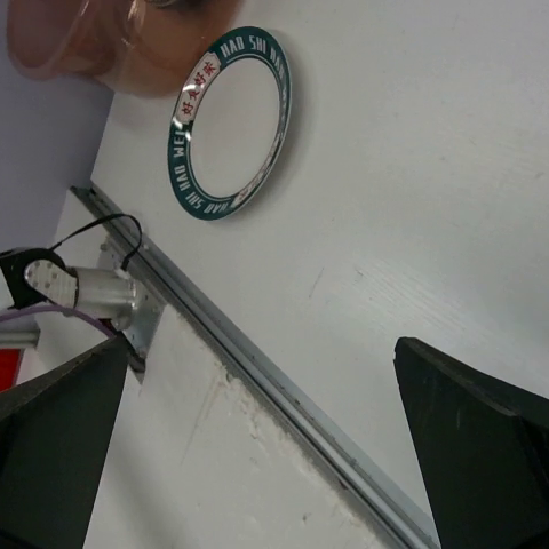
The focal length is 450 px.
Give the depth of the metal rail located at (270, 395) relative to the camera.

approx. 41.8 centimeters

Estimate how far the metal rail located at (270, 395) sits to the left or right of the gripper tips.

right by 0.9 centimeters

